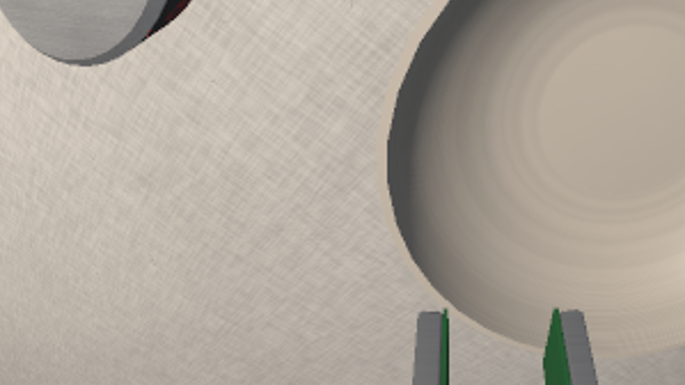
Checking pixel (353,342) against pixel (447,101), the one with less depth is pixel (447,101).
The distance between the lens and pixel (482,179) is 18.0 cm.
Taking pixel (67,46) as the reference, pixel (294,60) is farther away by 2.7 cm.
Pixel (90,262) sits 27.2 cm from the camera.
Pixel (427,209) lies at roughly 16.9 cm from the camera.
